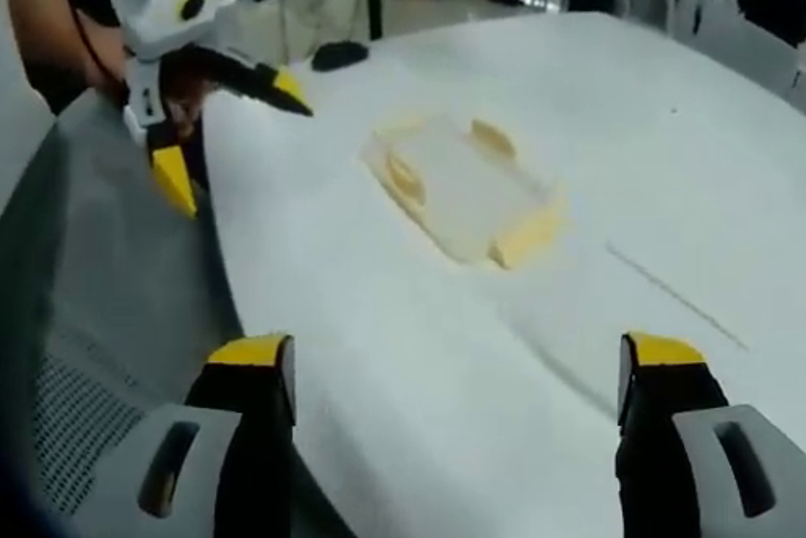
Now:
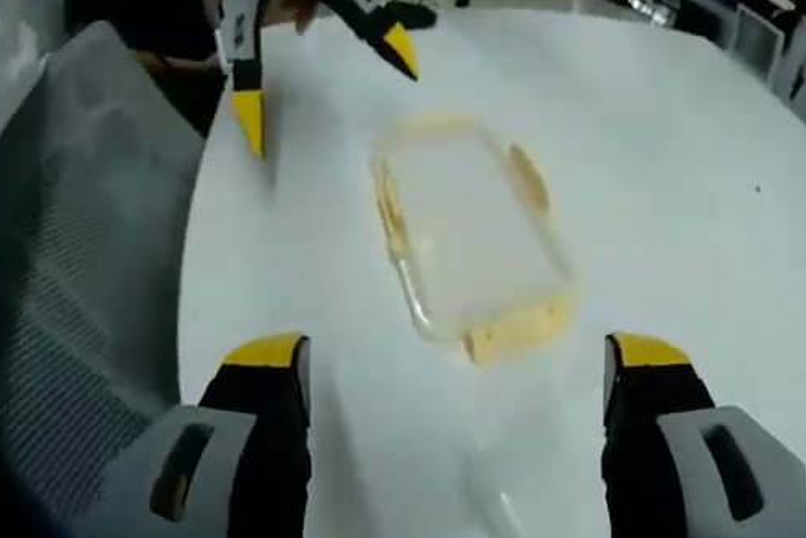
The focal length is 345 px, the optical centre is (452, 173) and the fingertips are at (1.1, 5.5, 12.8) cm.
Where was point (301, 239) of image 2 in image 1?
[330, 228]
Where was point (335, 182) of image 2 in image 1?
[339, 183]
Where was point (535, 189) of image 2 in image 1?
[500, 143]
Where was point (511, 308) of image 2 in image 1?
[515, 226]
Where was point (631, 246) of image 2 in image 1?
[586, 166]
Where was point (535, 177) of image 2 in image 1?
[498, 136]
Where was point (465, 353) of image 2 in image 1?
[496, 264]
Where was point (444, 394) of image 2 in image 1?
[492, 296]
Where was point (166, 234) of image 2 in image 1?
[197, 261]
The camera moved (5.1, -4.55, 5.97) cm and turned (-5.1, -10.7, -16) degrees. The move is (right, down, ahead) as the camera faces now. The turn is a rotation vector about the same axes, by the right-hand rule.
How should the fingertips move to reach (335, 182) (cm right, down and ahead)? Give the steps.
Match in image 1: (339, 183)
Lens distortion: small
With the camera's turn undone = (339, 183) rotated by (5.1, 10.7, 16) degrees = (412, 131)
Disparity in x = 412 - 335 = 77 px
Pixels from centre = 412 - 452 = -40 px
Depth = (focal length × move right - pixels from centre × move ahead) / disparity = (345 × 5.1 - (-40) × 5.97) / 77 = (1759.5 - (-238.8)) / 77 = 1998.3 / 77 = 26.0 cm
Right of the camera ≈ -9.2 cm
Down from the camera ≈ 0.7 cm
Offset = (right, down, depth) - fingertips = (-9.2, 0.7, 26.0) - (1.1, 5.5, 12.8) = (-10.3, -4.8, 13.2) cm
Between the fingers? no
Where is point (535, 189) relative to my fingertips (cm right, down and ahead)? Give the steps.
Match in image 1: (500, 143)
Lens distortion: small
With the camera's turn undone = (500, 143) rotated by (5.1, 10.7, 16) degrees = (580, 135)
Disparity in y = 135 - 189 = -54 px
Pixels from centre = 135 - 173 = -38 px
Depth = (focal length × move down - pixels from centre × move ahead) / disparity = (345 × (-4.55) - (-38) × 5.97) / (-54) = (-1569.75 - (-226.86)) / (-54) = -1342.89 / (-54) = 24.9 cm
Right of the camera = (x - centre x) × depth / focal length = (535 - 452) × 24.9 / 345 = 6.0 cm
Down from the camera = (y - centre y) × depth / focal length = (189 - 173) × 24.9 / 345 = 1.2 cm
Offset = (right, down, depth) - fingertips = (6.0, 1.2, 24.9) - (1.1, 5.5, 12.8) = (4.9, -4.3, 12.1) cm
Between the fingers? no
